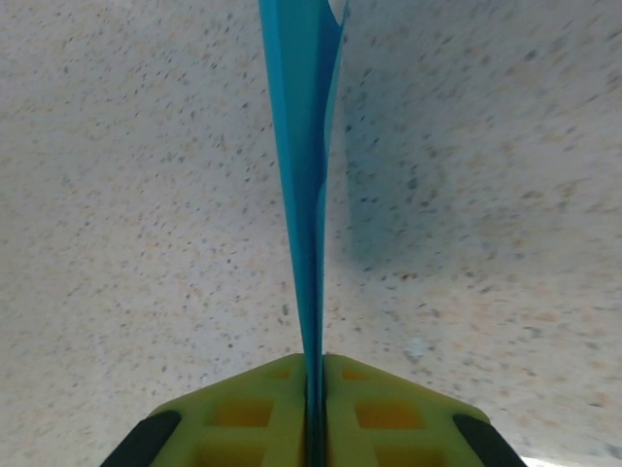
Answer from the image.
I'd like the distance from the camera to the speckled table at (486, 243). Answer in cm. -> roughly 14.7 cm
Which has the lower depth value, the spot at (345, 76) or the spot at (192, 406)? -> the spot at (192, 406)
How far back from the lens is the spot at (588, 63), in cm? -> roughly 13.1 cm
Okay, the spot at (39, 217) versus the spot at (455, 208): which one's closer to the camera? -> the spot at (455, 208)
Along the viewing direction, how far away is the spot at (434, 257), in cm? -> roughly 15.5 cm
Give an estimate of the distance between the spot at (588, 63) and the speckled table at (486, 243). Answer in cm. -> roughly 7.1 cm
